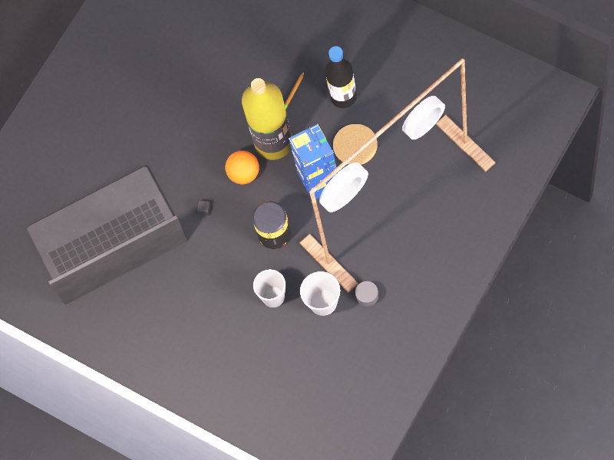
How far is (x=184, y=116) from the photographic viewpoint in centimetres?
443.1

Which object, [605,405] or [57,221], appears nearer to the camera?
[57,221]

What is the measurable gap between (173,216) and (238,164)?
0.189 meters

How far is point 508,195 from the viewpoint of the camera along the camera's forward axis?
4295mm

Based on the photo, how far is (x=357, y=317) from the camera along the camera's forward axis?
13.876 ft

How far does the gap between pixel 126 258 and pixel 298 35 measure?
2.240ft

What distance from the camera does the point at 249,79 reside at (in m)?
4.448

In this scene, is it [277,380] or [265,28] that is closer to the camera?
[277,380]

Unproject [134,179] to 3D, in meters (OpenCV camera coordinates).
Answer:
(-0.387, -0.115, 4.375)

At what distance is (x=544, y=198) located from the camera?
16.545 feet

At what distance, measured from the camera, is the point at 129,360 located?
4.242 m

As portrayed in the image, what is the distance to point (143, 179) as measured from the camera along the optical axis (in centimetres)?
437.3

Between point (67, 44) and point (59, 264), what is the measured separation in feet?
1.790

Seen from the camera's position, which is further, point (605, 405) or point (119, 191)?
point (605, 405)

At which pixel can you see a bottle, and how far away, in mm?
(340, 80), 4266 mm

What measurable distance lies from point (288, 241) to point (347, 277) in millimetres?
160

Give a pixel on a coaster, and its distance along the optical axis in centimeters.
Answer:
(353, 141), 436.8 centimeters

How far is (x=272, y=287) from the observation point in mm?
4266

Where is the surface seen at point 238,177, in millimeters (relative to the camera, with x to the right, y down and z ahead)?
(-152, -116, 4309)
